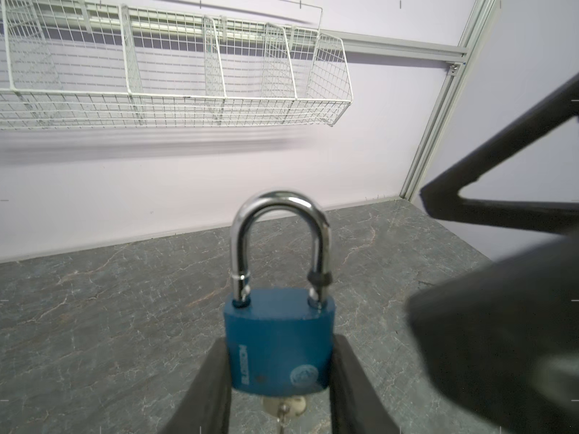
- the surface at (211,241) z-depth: 21.7 in
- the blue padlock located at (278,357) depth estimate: 3.2 in
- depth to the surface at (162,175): 20.2 in
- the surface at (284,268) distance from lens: 20.3 in
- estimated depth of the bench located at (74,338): 13.7 in
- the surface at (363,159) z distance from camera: 28.7 in
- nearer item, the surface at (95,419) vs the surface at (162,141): the surface at (95,419)
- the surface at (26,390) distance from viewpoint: 11.5 in
